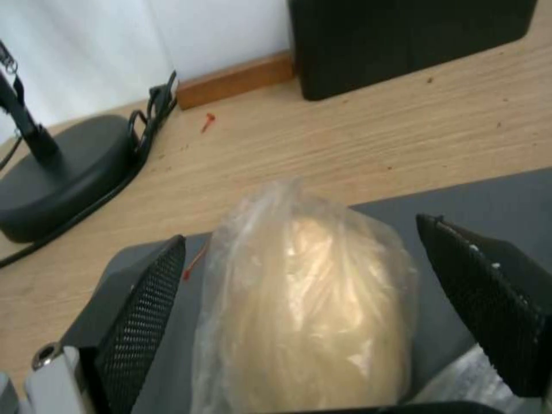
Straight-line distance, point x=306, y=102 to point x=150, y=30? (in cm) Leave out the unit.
24.3
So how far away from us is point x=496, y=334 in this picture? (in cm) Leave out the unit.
7.7
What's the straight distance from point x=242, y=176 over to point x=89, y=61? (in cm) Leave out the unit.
33.0
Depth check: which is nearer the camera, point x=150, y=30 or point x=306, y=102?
point x=306, y=102
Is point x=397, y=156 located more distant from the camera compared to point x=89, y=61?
No.
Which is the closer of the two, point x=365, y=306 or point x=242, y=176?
point x=365, y=306
